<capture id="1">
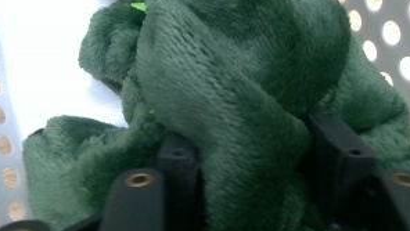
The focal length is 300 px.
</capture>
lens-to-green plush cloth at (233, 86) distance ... 2.7in
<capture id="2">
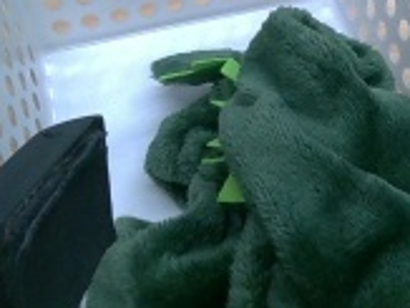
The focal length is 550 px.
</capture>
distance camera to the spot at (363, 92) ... 6.4in
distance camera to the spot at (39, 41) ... 10.5in
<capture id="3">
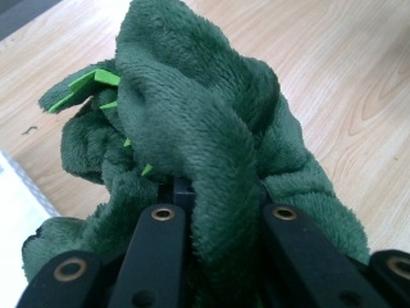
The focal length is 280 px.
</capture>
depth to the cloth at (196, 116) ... 2.9in
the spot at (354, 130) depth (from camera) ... 13.1in
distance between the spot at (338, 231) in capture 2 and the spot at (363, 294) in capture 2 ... 0.7in
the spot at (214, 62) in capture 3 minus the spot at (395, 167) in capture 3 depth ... -9.3in
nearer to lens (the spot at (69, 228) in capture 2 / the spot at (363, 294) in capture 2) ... the spot at (69, 228) in capture 2
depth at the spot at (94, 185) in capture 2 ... 3.6in
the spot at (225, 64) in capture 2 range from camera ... 8.7in
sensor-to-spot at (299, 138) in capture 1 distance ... 3.0in
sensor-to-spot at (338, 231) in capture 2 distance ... 5.5in
